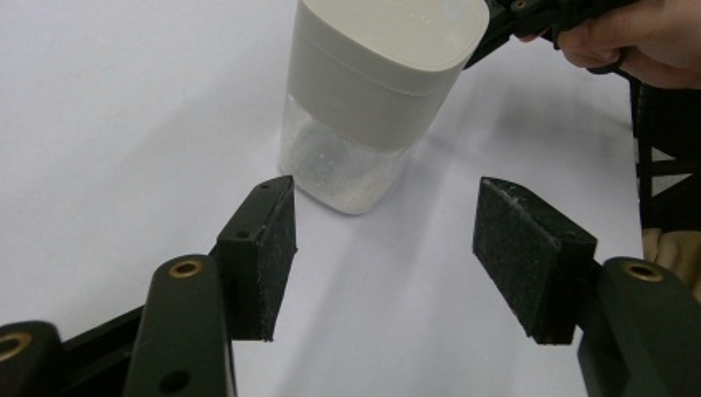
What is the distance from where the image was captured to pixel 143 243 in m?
0.187

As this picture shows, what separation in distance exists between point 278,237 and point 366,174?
4.59 inches

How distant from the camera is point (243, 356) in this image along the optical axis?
17.1 cm

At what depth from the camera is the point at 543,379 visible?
199 mm

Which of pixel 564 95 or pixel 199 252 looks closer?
pixel 199 252

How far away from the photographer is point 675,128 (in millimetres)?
1239

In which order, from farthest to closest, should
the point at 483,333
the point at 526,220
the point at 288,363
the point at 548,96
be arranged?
the point at 548,96 → the point at 483,333 → the point at 288,363 → the point at 526,220

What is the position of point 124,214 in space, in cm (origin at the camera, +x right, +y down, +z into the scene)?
(-12.2, 0.8, 19.3)

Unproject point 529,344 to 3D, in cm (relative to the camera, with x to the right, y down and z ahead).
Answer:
(10.5, 8.6, 20.9)

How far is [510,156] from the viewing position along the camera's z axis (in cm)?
29.0

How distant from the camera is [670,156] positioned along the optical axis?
1309 mm

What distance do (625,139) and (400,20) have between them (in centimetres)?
31.0

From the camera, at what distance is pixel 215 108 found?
246mm

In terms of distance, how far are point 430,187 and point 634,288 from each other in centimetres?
19.2

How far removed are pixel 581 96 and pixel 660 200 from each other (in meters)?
1.302

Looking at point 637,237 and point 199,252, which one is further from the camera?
point 637,237

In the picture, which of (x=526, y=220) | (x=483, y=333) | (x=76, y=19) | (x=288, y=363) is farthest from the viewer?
(x=76, y=19)

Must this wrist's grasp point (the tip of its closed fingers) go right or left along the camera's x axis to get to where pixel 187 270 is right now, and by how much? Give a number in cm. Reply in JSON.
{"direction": "left", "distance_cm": 4.3}

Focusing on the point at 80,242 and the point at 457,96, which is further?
the point at 457,96

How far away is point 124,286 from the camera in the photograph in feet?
0.572

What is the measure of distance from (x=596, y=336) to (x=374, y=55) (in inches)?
4.50

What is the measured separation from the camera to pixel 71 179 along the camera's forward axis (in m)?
0.196

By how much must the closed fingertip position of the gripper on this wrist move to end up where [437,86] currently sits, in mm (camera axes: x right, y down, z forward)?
(27, -50, 41)

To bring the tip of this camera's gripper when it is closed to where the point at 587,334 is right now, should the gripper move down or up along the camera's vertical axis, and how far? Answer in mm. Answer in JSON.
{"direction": "down", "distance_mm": 25}

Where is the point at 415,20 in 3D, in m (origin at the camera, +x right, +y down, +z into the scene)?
(0.028, -0.077, 0.154)

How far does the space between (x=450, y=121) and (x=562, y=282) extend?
0.783ft

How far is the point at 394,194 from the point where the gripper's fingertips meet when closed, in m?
0.132
